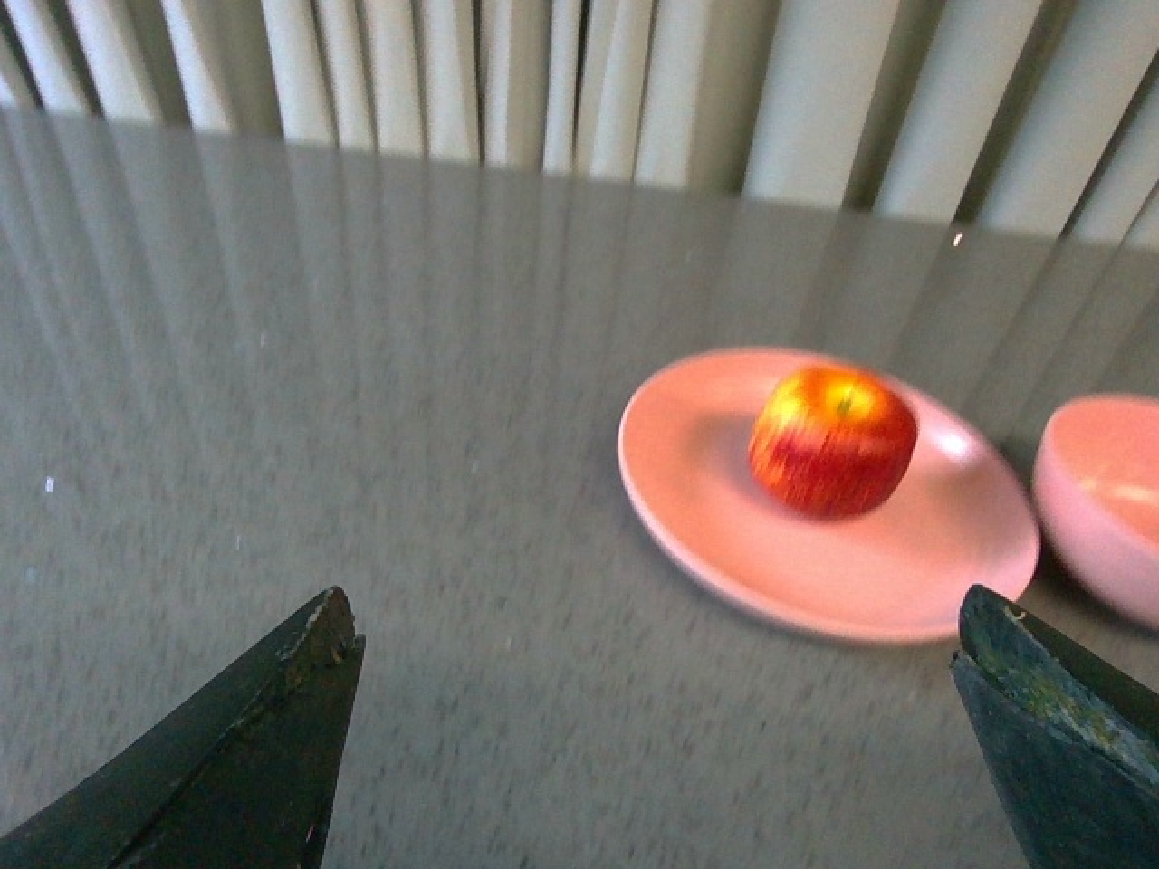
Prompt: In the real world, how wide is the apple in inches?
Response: 2.6

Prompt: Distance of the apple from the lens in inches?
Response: 11.9

